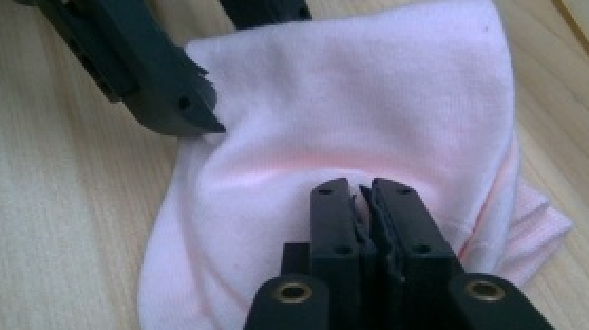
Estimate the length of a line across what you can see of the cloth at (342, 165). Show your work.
Physical size: about 8.1 cm
Opposite edges: (161, 210), (512, 124)
Size in pixels = sqrt((512 - 161)^2 + (210 - 124)^2) = 361 px
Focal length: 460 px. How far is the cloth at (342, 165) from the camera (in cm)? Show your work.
Depth = focal length * physical size / size in pixels = 460 * 8.1 / 361 = 10.3 cm
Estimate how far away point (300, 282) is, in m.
0.067
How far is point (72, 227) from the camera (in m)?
0.112
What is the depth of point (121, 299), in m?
0.106
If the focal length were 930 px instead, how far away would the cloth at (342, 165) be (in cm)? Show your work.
Depth = focal length * physical size / size in pixels = 930 * 8.1 / 361 = 20.9 cm
